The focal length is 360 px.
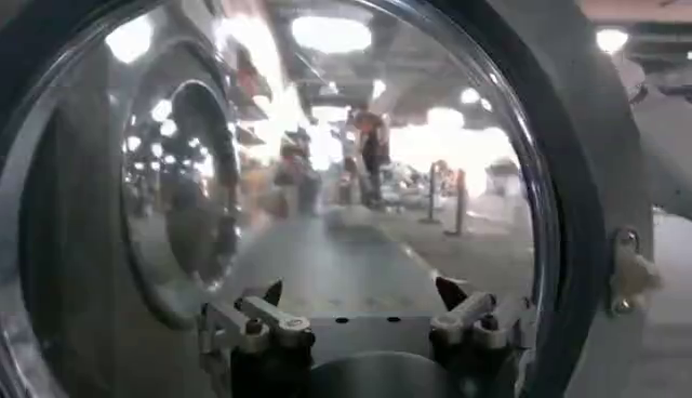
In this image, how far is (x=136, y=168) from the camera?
53.0 centimetres

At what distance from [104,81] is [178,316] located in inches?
14.92

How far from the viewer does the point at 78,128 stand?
0.430 metres

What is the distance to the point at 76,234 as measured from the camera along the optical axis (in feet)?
1.417

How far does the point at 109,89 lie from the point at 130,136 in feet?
0.233

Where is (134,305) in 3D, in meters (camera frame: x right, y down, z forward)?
(-0.309, 0.148, 0.515)

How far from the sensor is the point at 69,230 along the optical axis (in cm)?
42.4

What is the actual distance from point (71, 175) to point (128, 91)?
0.470 ft

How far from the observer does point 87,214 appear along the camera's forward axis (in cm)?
44.6

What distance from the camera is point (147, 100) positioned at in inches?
21.55

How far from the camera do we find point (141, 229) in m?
0.532

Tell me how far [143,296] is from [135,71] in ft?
1.079

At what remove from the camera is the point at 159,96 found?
58.3 cm

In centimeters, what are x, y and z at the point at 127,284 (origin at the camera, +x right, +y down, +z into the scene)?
(-31.1, 11.5, 50.2)

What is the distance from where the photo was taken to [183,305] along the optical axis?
2.021ft

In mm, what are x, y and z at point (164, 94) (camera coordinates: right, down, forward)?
(-306, -183, 597)
